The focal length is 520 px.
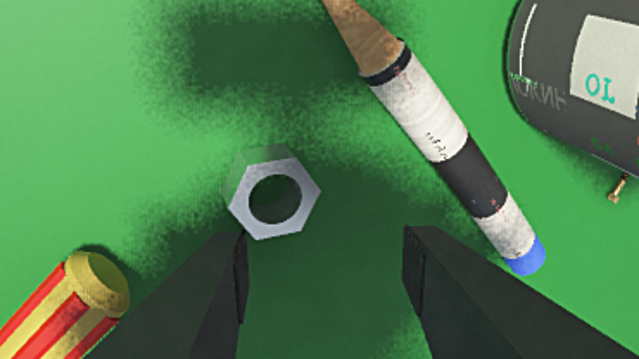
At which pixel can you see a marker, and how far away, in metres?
(430,125), 0.122 metres

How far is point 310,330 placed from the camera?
15.2 cm

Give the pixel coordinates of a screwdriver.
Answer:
(45, 337)

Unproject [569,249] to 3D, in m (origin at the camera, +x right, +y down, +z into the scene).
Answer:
(0.096, 0.028, 0.183)

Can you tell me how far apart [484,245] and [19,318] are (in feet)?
0.453

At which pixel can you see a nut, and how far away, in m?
(280,209), 0.127 m

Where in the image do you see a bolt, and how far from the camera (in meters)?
(617, 188), 0.176 meters

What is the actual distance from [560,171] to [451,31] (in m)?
0.070

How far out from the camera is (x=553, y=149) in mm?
159

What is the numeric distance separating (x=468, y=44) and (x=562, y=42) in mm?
27

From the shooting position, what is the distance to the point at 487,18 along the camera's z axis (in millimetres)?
131

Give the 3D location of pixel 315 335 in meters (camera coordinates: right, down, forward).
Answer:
(-0.001, 0.048, 0.154)

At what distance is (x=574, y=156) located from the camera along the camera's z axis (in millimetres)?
164

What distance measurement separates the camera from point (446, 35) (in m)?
0.129

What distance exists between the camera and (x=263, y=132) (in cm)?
12.2

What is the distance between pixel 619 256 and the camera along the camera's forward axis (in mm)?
201

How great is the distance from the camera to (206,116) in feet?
0.380
